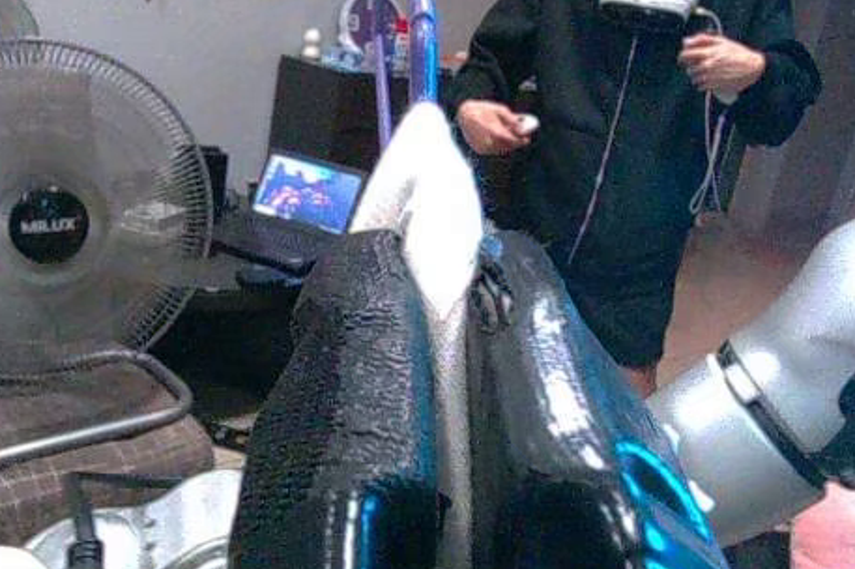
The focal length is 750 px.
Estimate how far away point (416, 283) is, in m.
0.077
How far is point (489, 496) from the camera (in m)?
0.064
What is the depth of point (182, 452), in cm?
108.8
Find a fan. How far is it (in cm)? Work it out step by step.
Position in the image: (17, 193)
Opposite edges: (17, 40), (17, 371)
Apparent size = 371 - 40 = 331 px
Actual size: about 44.2 cm
Distance = focal length * actual size / apparent size = 750 * 44.2 / 331 = 100.2 cm
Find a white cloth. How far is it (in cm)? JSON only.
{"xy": [421, 193], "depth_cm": 8.6}
